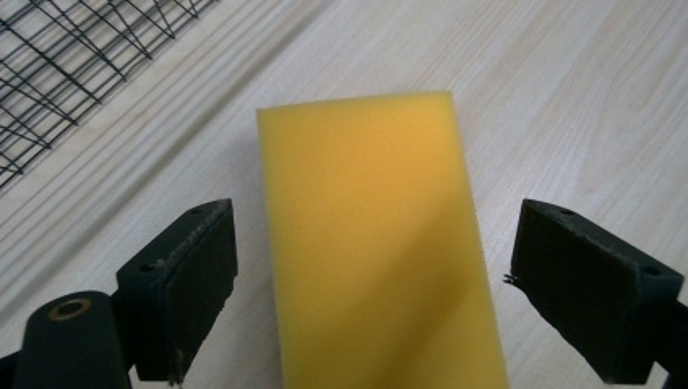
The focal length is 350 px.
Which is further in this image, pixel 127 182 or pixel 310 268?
pixel 127 182

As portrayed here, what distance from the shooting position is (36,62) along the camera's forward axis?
0.145 m

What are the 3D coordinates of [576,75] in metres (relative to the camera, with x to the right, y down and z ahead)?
(0.115, -0.059, 0.172)

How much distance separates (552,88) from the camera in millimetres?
170

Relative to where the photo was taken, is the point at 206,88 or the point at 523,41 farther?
the point at 523,41

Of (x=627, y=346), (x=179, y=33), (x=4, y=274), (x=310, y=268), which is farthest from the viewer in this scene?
(x=179, y=33)

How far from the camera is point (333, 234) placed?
0.113 m

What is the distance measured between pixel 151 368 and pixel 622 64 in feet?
0.755

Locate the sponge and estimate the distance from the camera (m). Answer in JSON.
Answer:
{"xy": [377, 243], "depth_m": 0.114}

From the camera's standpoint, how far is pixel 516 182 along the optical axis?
0.159 metres

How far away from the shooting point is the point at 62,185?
0.138 meters

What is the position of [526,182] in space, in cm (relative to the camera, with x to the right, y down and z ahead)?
(8.3, -0.6, 16.0)

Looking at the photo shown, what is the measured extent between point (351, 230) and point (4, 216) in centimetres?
13.4

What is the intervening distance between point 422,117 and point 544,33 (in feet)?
0.346

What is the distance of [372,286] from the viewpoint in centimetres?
11.1

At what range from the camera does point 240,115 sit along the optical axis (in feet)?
0.496

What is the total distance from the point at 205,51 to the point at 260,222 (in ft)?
0.263

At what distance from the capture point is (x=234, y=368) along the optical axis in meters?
0.134
